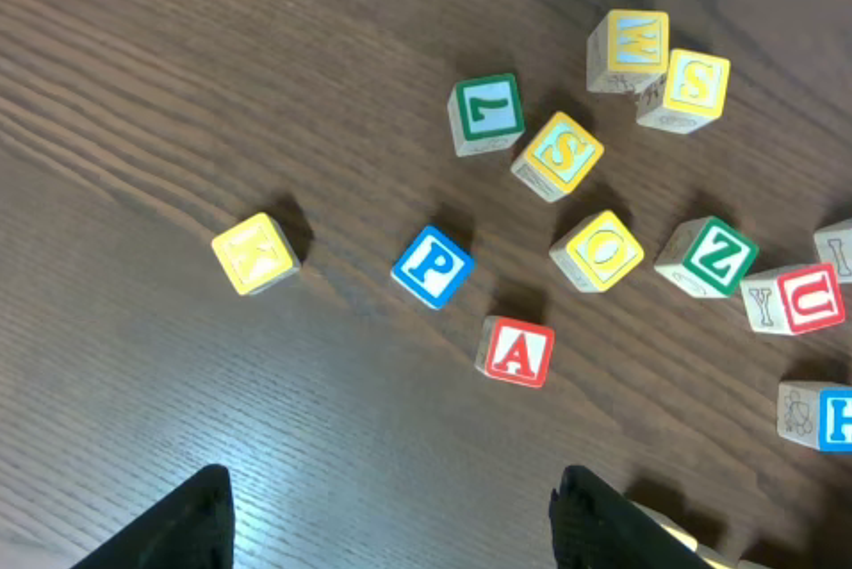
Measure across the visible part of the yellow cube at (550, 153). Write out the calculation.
Physical size: about 3.1 cm
Opposite edges: (533, 138), (582, 180)
Apparent size = sqrt((582 - 533)^2 + (180 - 138)^2) = 65 px
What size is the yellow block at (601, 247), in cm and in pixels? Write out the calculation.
Physical size: about 3.0 cm
Opposite edges: (583, 226), (625, 273)
Apparent size = sqrt((625 - 583)^2 + (273 - 226)^2) = 63 px
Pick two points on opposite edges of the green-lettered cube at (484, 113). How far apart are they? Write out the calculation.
Physical size: about 3.4 cm
Opposite edges: (479, 80), (491, 150)
Apparent size = sqrt((491 - 479)^2 + (150 - 80)^2) = 71 px
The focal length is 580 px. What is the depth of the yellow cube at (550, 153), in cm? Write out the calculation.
Distance = focal length * physical size / apparent size = 580 * 3.1 / 65 = 27.7 cm
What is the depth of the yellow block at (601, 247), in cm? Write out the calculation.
Distance = focal length * physical size / apparent size = 580 * 3.0 / 63 = 27.6 cm
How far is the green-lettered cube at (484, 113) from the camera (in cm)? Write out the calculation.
Distance = focal length * physical size / apparent size = 580 * 3.4 / 71 = 27.8 cm
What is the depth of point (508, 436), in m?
0.31
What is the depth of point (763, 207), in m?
0.31
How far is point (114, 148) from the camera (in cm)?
30.5
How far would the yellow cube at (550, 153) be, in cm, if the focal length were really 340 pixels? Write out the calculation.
Distance = focal length * physical size / apparent size = 340 * 3.1 / 65 = 16.2 cm
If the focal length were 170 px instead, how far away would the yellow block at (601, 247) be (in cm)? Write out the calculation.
Distance = focal length * physical size / apparent size = 170 * 3.0 / 63 = 8.1 cm
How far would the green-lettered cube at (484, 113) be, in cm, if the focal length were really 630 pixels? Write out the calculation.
Distance = focal length * physical size / apparent size = 630 * 3.4 / 71 = 30.2 cm
